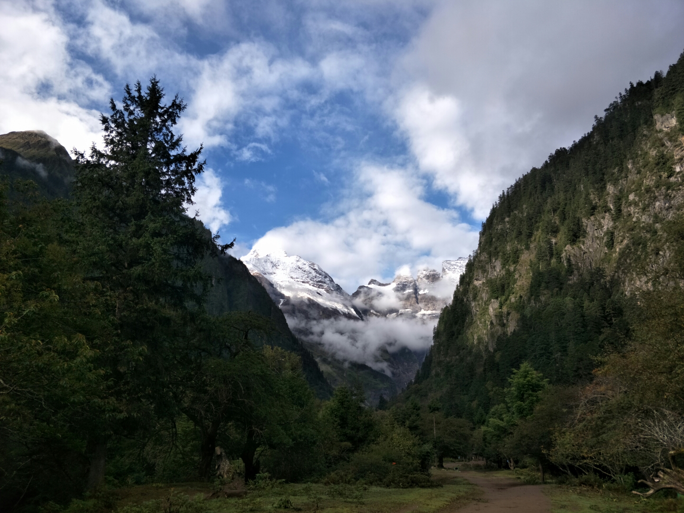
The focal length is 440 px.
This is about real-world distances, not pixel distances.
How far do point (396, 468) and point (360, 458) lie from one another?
3.28 meters

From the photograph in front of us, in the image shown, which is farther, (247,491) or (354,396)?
(354,396)

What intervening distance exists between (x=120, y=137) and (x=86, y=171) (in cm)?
245

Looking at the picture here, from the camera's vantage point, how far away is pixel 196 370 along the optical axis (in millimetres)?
22812

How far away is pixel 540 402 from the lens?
58.3 m

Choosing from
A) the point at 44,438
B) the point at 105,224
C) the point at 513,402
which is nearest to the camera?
the point at 44,438

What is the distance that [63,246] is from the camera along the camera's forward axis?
18297 mm

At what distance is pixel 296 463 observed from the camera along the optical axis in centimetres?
3491

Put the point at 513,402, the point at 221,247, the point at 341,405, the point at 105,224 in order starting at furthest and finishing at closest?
the point at 513,402, the point at 341,405, the point at 221,247, the point at 105,224

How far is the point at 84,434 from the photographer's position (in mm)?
17656

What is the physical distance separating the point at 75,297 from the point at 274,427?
44.3ft

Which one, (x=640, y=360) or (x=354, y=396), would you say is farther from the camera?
(x=354, y=396)

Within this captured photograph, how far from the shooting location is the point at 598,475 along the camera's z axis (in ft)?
127

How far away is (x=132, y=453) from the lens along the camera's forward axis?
26.9 metres

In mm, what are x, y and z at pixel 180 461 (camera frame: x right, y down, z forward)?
(-12464, 15820, 33688)

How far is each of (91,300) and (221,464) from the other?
21.0m

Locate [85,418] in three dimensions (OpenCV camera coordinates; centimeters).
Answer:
(-983, 619, 1673)

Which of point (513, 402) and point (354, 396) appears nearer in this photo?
point (354, 396)

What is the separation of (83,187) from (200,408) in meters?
12.4

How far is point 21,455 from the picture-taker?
17.0 metres

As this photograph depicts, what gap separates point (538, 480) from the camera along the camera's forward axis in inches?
1886

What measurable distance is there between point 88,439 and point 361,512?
39.1ft

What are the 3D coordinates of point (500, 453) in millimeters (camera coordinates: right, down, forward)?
(28453, 35415, 78438)
